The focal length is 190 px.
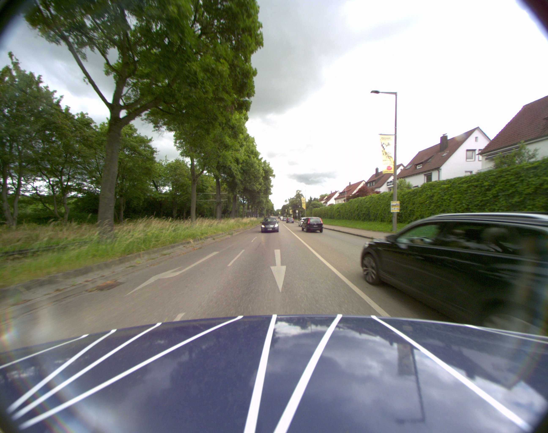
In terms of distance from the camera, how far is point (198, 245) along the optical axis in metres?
11.0

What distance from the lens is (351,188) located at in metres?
61.7

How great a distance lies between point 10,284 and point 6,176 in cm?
1715

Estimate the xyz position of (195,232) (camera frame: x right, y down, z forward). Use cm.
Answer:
(-491, 82, 1193)

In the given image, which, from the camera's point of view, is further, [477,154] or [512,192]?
[477,154]

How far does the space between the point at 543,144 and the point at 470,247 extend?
25.5m

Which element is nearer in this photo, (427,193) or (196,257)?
(196,257)

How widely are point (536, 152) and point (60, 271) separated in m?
31.0

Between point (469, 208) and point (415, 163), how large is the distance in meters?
28.2

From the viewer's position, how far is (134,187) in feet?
87.9

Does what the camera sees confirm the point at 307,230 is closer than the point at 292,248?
No

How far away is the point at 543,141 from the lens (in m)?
16.2

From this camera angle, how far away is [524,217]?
336 inches

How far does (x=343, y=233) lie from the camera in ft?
61.9

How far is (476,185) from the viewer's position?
10.8 meters

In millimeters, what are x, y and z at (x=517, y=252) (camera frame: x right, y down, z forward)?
(2186, 307, 1733)

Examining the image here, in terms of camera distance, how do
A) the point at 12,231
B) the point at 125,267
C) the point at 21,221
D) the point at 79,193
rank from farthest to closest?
the point at 79,193 > the point at 21,221 > the point at 12,231 > the point at 125,267

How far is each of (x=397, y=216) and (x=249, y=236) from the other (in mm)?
13366

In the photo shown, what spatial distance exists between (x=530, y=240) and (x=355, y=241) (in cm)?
1179

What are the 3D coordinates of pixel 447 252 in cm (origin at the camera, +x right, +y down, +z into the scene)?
(228, 44, 255)

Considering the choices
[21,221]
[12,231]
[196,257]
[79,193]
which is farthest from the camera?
[79,193]

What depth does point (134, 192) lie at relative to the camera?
85.3 feet

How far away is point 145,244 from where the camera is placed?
7.65m
